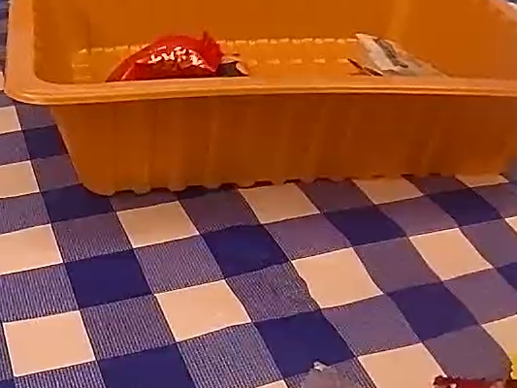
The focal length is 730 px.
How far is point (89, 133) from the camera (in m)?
0.275
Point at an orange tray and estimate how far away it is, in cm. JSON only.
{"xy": [284, 6], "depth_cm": 42.5}
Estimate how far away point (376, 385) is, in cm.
23.0
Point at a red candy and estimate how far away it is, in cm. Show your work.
Position in the image: (177, 53)
Edge pixels: (124, 58), (221, 53)
Span in pixels = √((221 − 124)² + (58 − 53)²) = 97 px
True span ≈ 4.9 cm
Depth = focal length × true span ÷ span in pixels = 730 × 4.9 ÷ 97 = 36.9 cm
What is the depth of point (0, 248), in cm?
28.4
